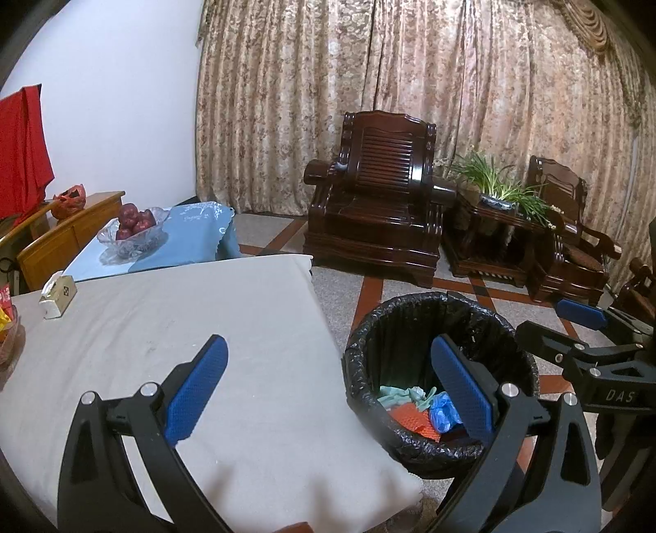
The distance between the lens and point (x=408, y=171) is 171 centimeters.
Between point (x=312, y=227) and point (x=181, y=222), the greater distance from the camera belongs to point (x=312, y=227).
Weighing point (x=298, y=211) against point (x=484, y=155) for camera distance, the nearer is point (x=484, y=155).
